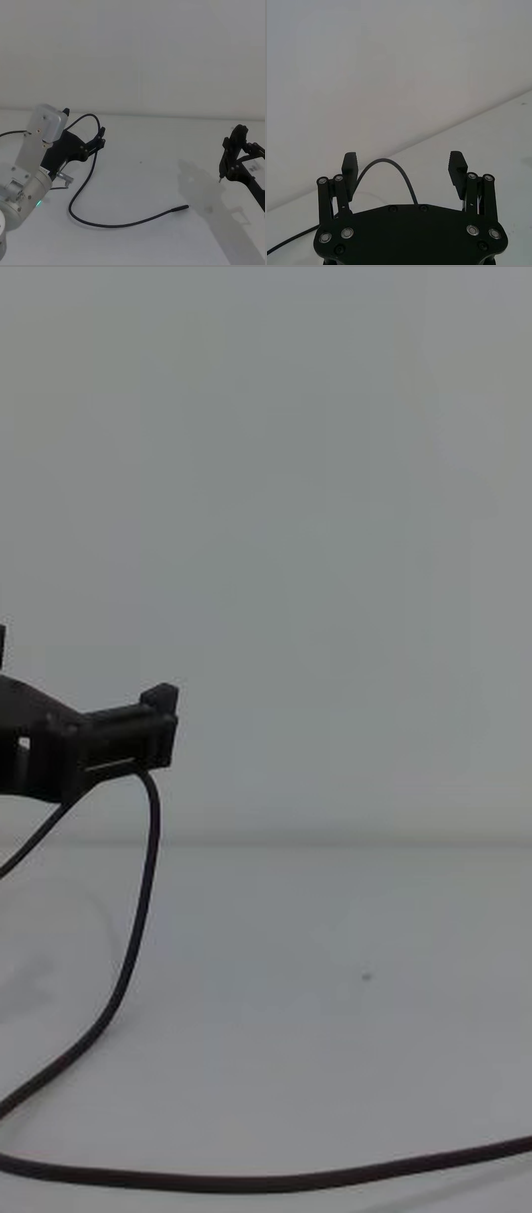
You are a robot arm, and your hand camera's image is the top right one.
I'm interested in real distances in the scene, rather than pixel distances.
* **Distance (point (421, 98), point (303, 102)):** 229mm
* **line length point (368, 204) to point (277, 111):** 212mm
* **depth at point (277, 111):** 339mm
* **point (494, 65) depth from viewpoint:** 537mm
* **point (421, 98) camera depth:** 457mm
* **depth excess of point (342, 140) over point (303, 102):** 65mm
